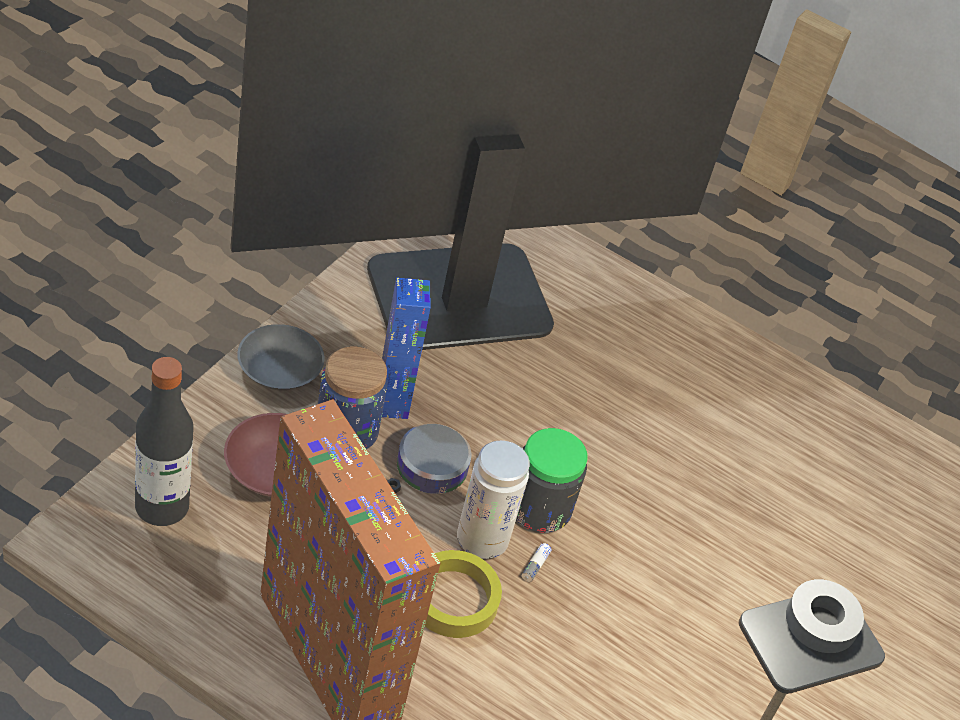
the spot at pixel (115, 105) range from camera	3.59m
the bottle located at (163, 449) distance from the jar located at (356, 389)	0.24m
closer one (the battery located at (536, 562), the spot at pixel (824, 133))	the battery located at (536, 562)
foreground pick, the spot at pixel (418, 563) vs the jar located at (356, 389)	the spot at pixel (418, 563)
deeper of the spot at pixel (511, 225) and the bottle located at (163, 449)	the spot at pixel (511, 225)
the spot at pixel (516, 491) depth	1.77m
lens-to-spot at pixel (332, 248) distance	3.40m
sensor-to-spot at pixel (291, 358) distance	2.01m
